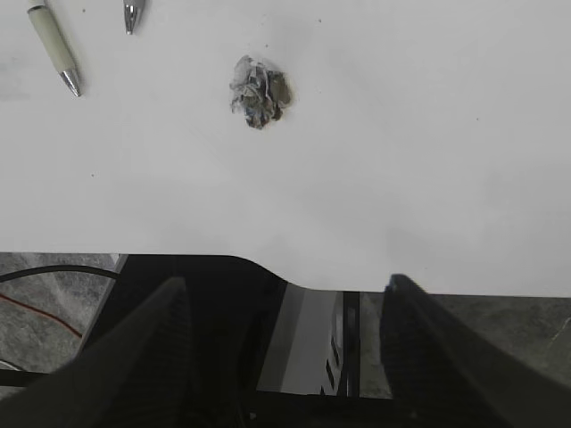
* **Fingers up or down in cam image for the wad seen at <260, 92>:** Up.
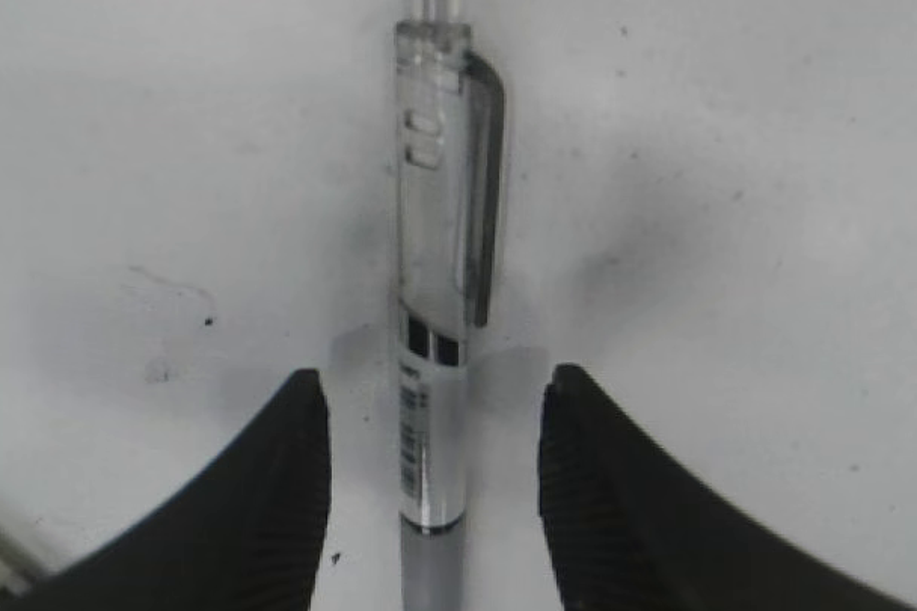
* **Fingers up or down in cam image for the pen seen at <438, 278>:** Up.
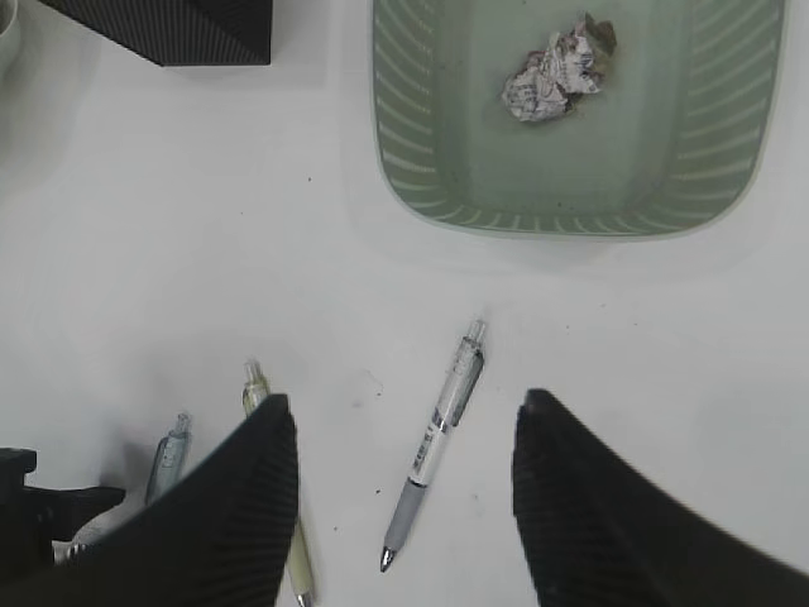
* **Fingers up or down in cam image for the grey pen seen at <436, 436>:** Down.
